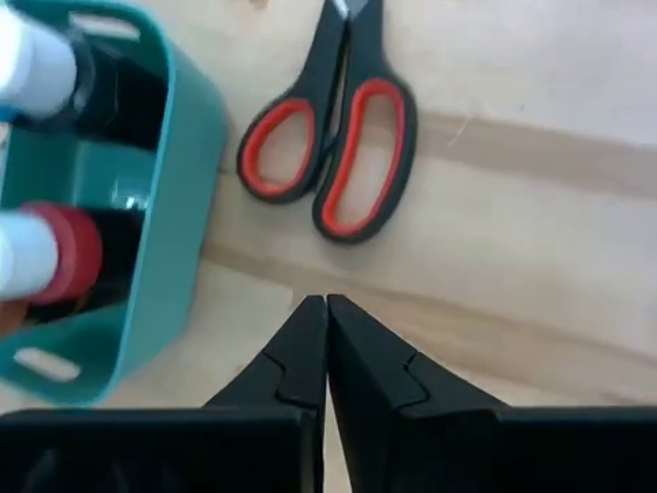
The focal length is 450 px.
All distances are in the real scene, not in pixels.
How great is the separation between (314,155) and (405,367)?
130 millimetres

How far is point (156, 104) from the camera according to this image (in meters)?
0.170

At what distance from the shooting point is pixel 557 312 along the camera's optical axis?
0.176 metres

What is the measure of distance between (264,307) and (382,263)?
0.191 ft

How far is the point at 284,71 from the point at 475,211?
0.102 metres

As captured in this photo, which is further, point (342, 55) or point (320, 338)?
point (342, 55)

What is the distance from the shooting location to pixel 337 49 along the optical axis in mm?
182

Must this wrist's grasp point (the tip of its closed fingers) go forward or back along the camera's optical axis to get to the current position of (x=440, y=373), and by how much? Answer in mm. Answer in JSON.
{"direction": "back", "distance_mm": 40}

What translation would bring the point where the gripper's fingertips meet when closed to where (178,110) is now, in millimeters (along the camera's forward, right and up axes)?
(43, -54, 66)

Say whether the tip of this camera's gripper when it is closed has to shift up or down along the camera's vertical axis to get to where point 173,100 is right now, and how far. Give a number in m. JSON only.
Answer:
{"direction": "up", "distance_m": 0.068}

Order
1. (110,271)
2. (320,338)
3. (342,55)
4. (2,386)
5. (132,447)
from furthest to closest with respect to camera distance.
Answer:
(2,386) → (342,55) → (110,271) → (320,338) → (132,447)

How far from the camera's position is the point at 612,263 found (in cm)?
17.1

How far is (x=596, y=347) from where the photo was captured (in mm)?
174

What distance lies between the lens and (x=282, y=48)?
0.646 ft

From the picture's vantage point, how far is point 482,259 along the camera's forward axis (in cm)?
18.2

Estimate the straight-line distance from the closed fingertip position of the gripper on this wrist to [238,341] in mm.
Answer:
113

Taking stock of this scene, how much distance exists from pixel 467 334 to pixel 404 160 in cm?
7.4

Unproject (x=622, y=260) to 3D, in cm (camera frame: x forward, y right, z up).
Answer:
(17.0, 10.6, -0.5)

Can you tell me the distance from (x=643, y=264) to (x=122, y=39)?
211 millimetres

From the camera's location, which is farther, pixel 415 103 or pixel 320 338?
pixel 415 103

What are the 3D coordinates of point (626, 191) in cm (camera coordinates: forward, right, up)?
(16.8, 10.7, 2.0)

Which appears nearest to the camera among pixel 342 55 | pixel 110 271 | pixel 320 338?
pixel 320 338

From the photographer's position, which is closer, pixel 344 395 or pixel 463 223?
pixel 344 395

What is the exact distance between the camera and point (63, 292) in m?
0.145

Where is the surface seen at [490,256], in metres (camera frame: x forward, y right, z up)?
(0.181, 0.063, -0.004)

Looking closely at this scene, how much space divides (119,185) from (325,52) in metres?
0.122

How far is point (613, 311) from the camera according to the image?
17.2 cm
